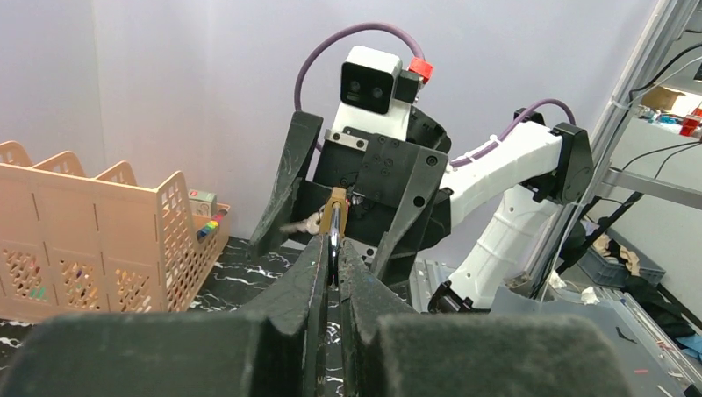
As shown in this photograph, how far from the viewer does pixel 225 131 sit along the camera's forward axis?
0.812m

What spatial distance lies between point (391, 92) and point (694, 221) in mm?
2922

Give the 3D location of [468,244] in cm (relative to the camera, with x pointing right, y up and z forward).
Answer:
(27.9, -10.9, 91.2)

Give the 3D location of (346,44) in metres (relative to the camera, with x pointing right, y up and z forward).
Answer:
(-0.010, 0.297, 0.730)

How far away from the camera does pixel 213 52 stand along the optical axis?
0.745 meters

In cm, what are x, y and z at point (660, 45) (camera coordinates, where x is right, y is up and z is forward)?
(53.6, 26.6, 67.1)

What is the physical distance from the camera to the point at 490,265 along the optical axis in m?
0.612

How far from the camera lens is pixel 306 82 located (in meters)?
0.765

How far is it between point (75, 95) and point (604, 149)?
1048 millimetres

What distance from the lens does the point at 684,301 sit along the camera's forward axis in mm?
2328

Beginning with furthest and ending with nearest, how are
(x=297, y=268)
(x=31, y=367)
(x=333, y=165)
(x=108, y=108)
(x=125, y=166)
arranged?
(x=108, y=108) → (x=125, y=166) → (x=333, y=165) → (x=297, y=268) → (x=31, y=367)

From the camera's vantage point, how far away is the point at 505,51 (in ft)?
2.365

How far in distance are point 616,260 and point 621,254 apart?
66mm

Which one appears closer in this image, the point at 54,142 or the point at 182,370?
the point at 182,370

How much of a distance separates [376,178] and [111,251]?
0.417 meters

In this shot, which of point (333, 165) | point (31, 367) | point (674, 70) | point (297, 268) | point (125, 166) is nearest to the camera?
point (31, 367)

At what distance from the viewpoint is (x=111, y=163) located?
865 mm

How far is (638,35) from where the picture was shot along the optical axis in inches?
27.47

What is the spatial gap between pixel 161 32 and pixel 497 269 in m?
0.763

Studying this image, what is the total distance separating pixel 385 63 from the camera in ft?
0.924

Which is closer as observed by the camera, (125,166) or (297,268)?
(297,268)

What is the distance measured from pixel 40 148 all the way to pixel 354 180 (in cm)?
68.5

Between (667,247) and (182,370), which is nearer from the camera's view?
(182,370)
